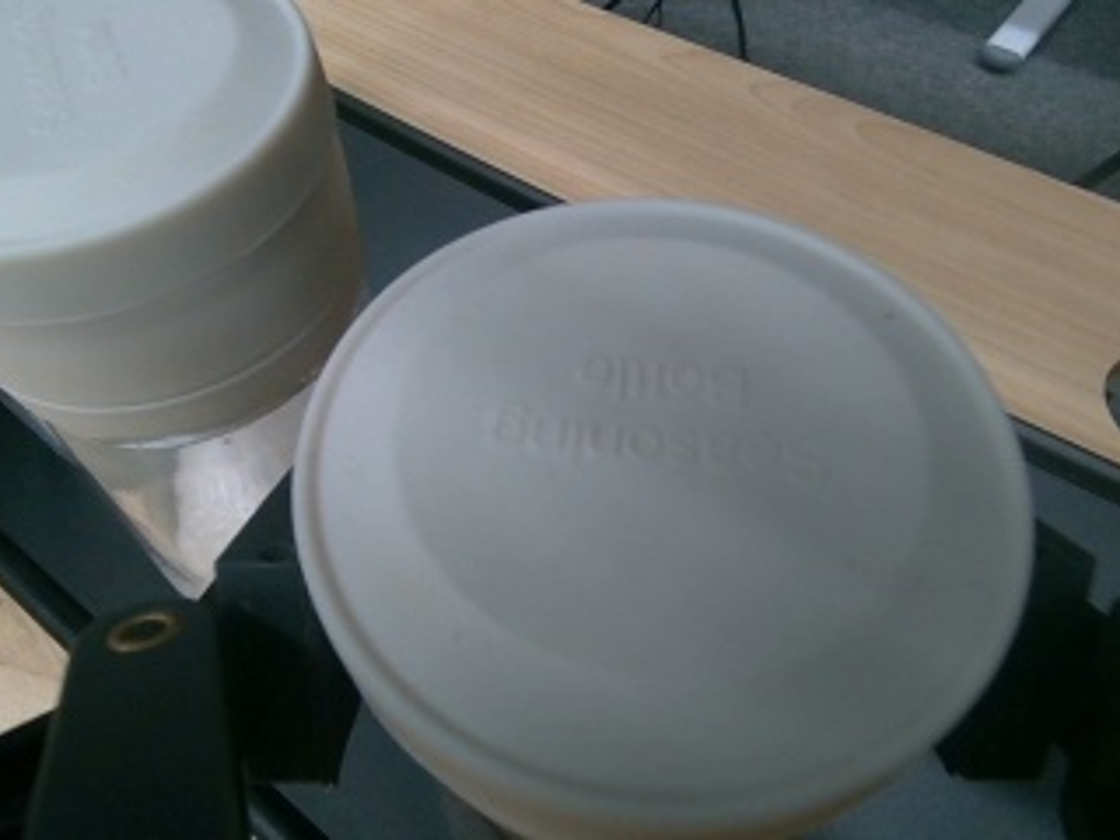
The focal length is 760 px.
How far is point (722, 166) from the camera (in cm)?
29.3
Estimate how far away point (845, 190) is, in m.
0.285
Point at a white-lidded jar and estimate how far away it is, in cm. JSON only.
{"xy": [663, 502], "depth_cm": 6.7}
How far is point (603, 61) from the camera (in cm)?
33.2
